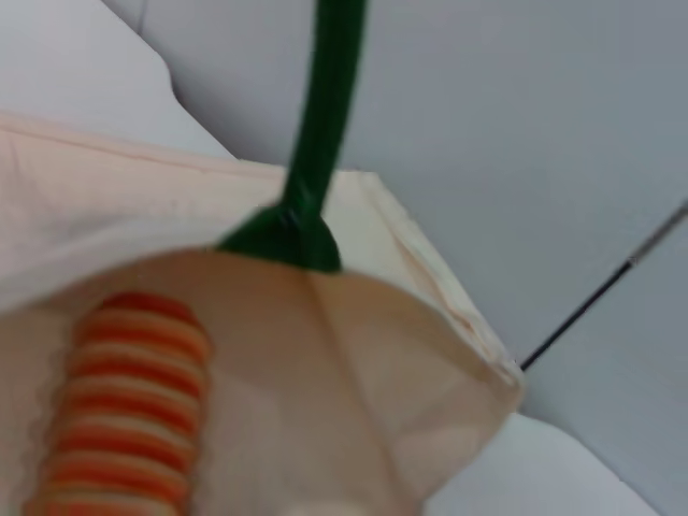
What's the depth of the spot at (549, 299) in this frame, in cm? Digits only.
39.0
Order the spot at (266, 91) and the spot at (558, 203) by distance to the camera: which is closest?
spot at (558, 203)
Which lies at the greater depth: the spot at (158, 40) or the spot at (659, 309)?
spot at (158, 40)
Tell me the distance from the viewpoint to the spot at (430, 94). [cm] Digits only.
39.5
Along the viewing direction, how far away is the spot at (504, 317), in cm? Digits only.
41.7
